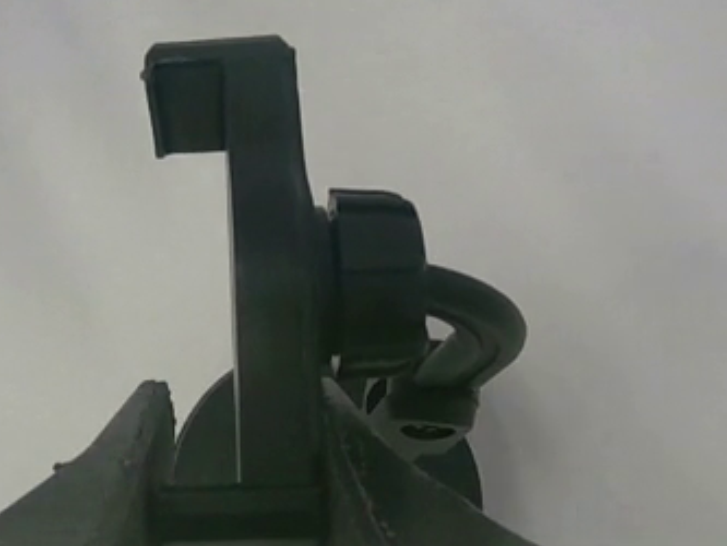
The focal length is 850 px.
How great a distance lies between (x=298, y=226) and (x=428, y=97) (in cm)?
27.4

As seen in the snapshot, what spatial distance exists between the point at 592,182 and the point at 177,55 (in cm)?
26.2

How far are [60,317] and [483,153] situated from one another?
0.673 feet

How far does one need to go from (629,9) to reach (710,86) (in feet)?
0.16

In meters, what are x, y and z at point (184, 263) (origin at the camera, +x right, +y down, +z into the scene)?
(-0.082, -0.004, 0.383)

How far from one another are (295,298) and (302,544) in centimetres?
3.6

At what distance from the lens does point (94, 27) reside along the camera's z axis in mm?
435

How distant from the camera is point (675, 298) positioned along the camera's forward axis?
1.154ft

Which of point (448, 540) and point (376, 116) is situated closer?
point (448, 540)

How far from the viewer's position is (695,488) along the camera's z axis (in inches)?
12.89

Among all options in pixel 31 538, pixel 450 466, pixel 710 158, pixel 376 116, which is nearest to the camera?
pixel 31 538

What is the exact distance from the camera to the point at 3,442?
366 millimetres

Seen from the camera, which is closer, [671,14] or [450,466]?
[450,466]

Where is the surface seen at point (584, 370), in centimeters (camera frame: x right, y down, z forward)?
(8.5, 3.8, 34.7)

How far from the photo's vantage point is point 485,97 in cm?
39.2

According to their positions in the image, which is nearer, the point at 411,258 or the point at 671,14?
the point at 411,258

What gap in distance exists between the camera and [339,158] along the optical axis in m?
0.39

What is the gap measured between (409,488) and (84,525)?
3.6 cm

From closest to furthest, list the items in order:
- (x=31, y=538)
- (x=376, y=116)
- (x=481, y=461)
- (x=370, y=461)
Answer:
(x=31, y=538), (x=370, y=461), (x=481, y=461), (x=376, y=116)

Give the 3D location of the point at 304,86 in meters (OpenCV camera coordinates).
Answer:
(-0.029, -0.088, 0.406)

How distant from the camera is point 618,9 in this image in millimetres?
397

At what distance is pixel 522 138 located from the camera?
0.38 m

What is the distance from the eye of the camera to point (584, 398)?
34.3 cm
